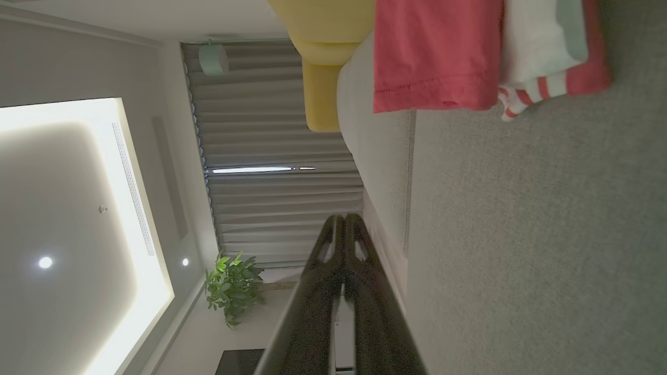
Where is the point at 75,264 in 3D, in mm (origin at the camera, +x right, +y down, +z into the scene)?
(-1936, 578, 2221)

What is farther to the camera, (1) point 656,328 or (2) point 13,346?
(2) point 13,346

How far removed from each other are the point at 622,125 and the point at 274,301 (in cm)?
381.4

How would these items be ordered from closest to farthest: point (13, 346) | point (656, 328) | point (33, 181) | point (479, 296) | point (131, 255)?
point (656, 328) < point (479, 296) < point (13, 346) < point (33, 181) < point (131, 255)

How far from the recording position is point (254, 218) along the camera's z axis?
3.993 metres

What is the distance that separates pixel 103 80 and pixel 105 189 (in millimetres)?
912

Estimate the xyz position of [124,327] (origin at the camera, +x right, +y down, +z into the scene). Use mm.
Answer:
(-1884, 1264, 2646)

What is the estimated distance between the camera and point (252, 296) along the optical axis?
3.413 meters

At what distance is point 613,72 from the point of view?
0.112m

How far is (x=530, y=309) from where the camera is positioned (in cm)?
15.8

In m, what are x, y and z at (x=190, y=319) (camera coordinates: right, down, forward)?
(-1.602, 1.481, 3.309)

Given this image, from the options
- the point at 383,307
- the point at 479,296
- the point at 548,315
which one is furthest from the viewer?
the point at 479,296

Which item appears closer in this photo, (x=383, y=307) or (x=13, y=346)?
(x=383, y=307)

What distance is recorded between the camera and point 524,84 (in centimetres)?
13.6

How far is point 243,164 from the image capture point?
3.756 metres

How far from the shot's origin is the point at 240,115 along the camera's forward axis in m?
3.565

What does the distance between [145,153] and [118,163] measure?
41.6 centimetres

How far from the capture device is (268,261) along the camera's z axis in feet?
13.734

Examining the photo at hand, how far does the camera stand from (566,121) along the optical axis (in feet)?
0.443

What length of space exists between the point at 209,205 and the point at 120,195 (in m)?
1.189

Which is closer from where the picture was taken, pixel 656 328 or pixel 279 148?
pixel 656 328

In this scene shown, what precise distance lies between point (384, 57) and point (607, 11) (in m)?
0.136

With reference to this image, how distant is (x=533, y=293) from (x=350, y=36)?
125.6 cm
